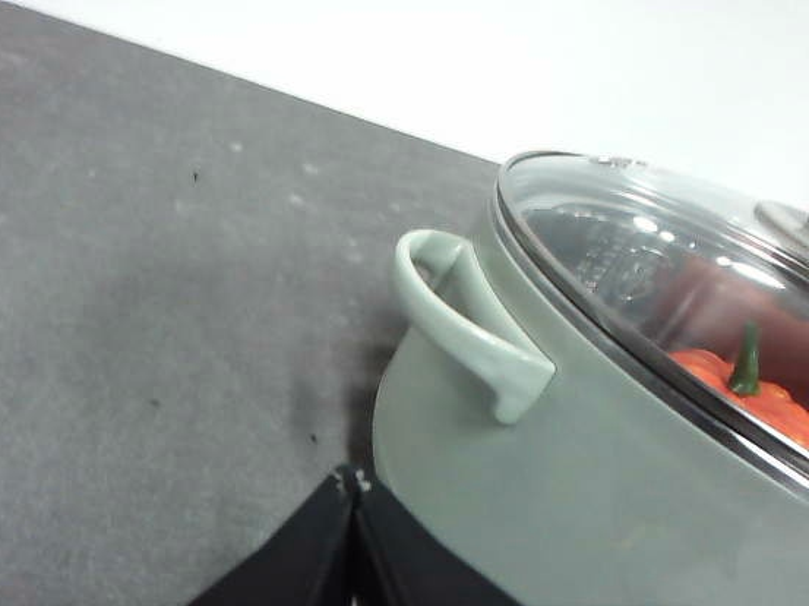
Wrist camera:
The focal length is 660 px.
Operator: Moving left or right — which one takes the gripper away from the orange pumpkin at (751, 393)?
Robot: Left.
Operator: How must the lid at (634, 249) translate in the camera frame (left/right, up/down, forward/back) to arrive where the orange pumpkin at (751, 393) is? Round it.
Robot: Right by 2 centimetres; down by 7 centimetres; back by 6 centimetres.
